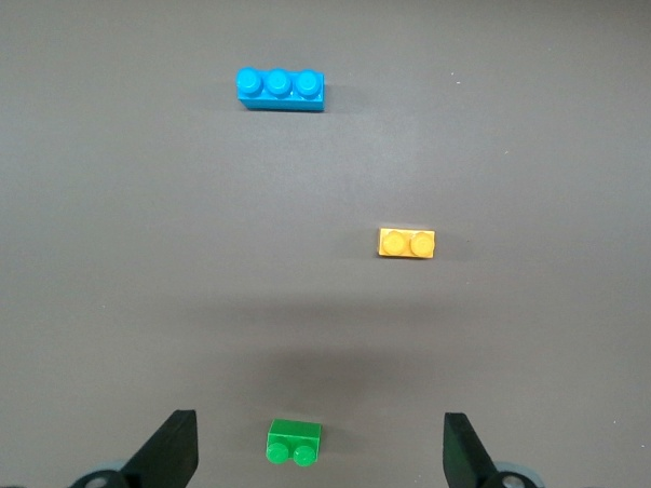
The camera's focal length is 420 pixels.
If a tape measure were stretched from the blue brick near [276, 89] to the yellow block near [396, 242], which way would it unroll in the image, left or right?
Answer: right
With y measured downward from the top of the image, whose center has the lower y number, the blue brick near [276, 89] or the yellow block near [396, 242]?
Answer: the blue brick
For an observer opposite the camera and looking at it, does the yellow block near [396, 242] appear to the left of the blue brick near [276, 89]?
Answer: yes
